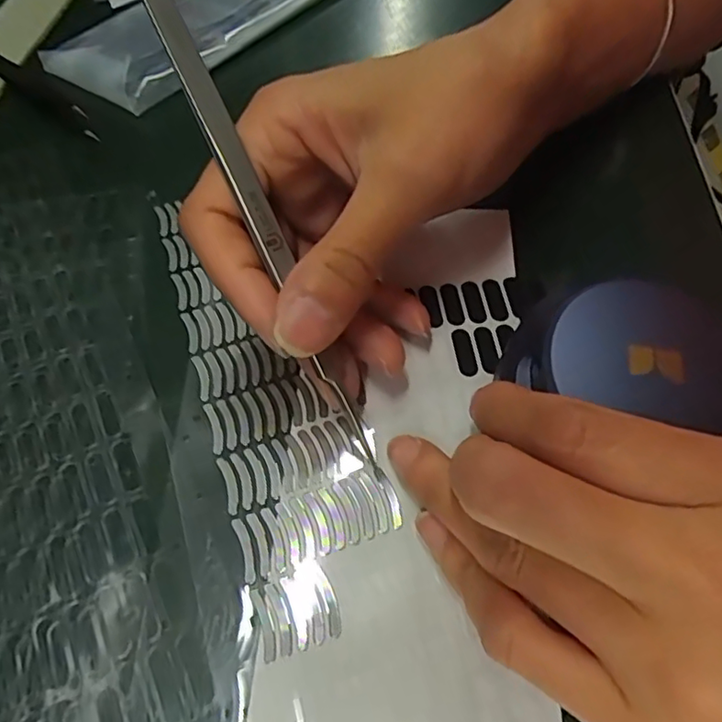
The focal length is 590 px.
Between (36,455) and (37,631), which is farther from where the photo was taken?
(36,455)

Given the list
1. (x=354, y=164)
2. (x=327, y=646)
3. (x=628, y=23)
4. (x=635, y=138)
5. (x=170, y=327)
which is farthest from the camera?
(x=635, y=138)

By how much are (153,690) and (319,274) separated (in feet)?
0.392

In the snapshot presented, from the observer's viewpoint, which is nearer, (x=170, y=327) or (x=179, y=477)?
(x=179, y=477)

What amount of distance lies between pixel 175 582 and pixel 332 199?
13.2 cm

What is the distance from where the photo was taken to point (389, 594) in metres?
0.166

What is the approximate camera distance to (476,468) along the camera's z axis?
0.134 m

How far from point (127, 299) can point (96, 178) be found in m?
0.079

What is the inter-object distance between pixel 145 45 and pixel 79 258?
14.0 cm

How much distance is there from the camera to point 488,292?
22.9 cm

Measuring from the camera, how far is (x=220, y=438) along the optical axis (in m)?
0.196

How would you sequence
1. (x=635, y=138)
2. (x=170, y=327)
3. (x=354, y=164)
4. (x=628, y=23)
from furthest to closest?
(x=635, y=138)
(x=628, y=23)
(x=170, y=327)
(x=354, y=164)

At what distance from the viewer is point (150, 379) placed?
8.34 inches

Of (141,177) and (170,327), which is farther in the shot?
(141,177)

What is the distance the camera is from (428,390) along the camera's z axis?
20.4 cm

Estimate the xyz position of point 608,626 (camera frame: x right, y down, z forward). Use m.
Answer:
(0.052, 0.055, 0.122)

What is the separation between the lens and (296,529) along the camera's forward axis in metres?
0.177

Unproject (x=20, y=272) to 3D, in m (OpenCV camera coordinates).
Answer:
(-0.137, -0.036, 0.244)

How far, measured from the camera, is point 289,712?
0.149 m

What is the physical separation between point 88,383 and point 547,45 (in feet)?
0.640

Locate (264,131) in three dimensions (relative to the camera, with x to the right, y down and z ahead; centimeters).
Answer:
(-2.9, -6.9, 17.9)

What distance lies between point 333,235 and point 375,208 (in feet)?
0.047

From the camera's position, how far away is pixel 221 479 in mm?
188
